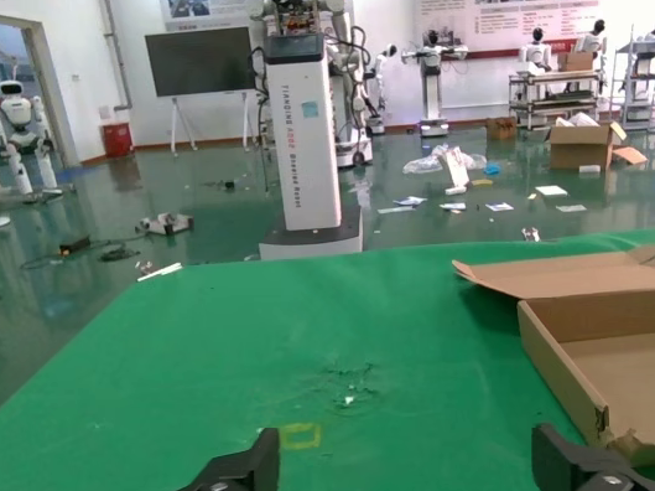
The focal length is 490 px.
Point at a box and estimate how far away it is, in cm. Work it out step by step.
Position in the image: (568, 62)
Endpoints: (559, 61), (592, 61)
Size in pixels = 592 - 559 = 33 px
Physical size ≈ 36.8 cm
Depth = focal length * physical size / size in pixels = 490 * 36.8 / 33 = 546.4 cm
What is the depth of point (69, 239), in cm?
355.9
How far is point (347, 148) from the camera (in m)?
4.776
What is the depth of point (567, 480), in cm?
14.4
